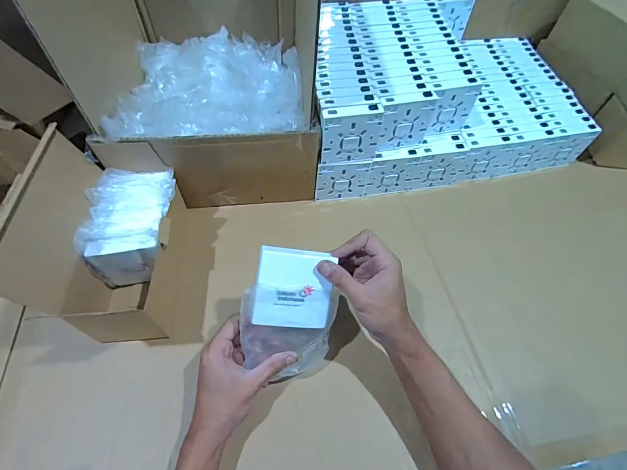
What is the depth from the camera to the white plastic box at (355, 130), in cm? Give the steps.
Edge pixels: (321, 130), (382, 130)
True size across the view ≈ 9.0 cm
Apparent size = 382 − 321 = 61 px
Focal length ≈ 330 px
Distance from the camera = focal length × true size / apparent size = 330 × 9.0 / 61 = 48.7 cm
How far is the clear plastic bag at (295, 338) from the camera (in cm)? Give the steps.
Edge pixels: (239, 319), (334, 319)
True size across the view ≈ 11.0 cm
Apparent size = 334 − 239 = 95 px
Distance from the camera = focal length × true size / apparent size = 330 × 11.0 / 95 = 38.2 cm
